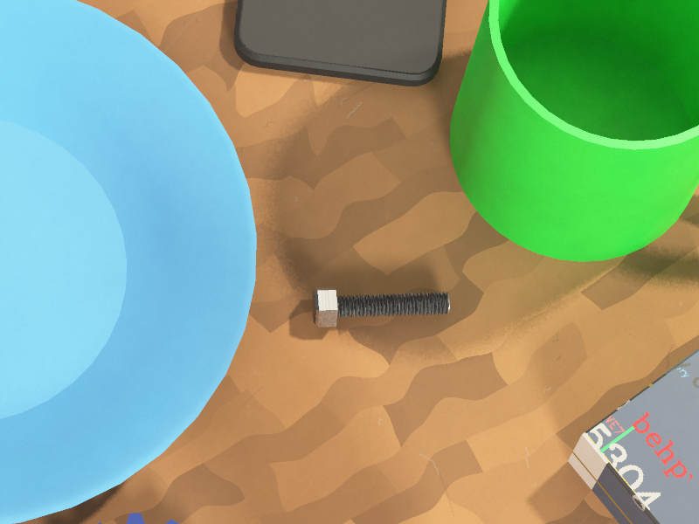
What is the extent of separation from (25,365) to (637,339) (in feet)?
0.68

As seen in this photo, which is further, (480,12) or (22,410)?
(480,12)

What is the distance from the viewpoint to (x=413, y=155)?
105.0 cm

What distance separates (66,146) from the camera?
1033 millimetres

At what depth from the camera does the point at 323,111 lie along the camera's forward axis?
3.455 feet

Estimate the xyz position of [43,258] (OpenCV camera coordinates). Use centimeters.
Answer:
(-10.3, -0.1, 101.7)

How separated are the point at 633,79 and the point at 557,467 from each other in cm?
14.7

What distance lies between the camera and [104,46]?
3.381 ft

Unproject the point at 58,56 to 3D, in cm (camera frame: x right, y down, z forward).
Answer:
(-10.0, -7.0, 103.3)

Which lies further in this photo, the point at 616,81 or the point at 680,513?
the point at 616,81

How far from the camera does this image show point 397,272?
1033 mm

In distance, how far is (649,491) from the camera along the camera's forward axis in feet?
3.22

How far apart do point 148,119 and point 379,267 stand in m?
0.09

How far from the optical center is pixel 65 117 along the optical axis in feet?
3.39

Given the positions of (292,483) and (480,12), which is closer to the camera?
(292,483)

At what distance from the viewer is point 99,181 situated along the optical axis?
1.03 m

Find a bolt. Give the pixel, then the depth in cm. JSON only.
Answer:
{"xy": [374, 305], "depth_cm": 101.7}

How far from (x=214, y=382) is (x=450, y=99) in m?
0.15
